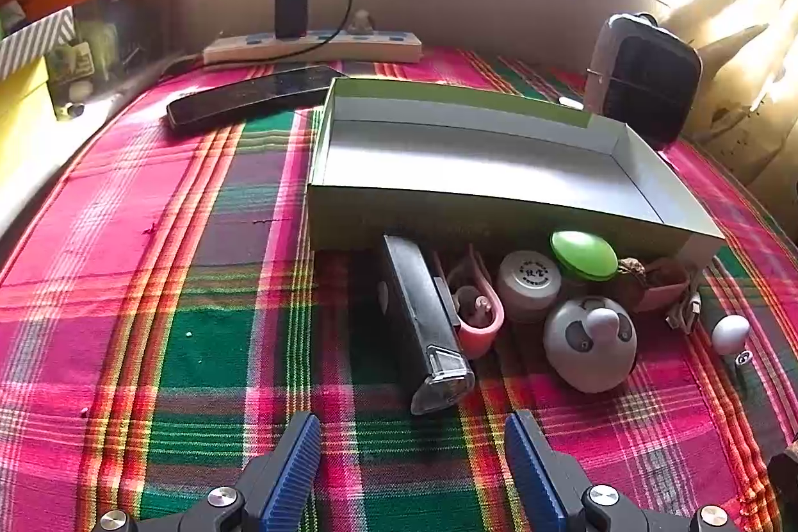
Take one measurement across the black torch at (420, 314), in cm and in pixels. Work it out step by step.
Actual span ≈ 6.6 cm
Endpoints: (398, 237), (447, 408)
Span in the image = √((447 - 398)² + (408 - 237)²) = 178 px
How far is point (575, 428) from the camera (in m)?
0.137
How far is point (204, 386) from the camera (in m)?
0.129
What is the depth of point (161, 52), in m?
0.398
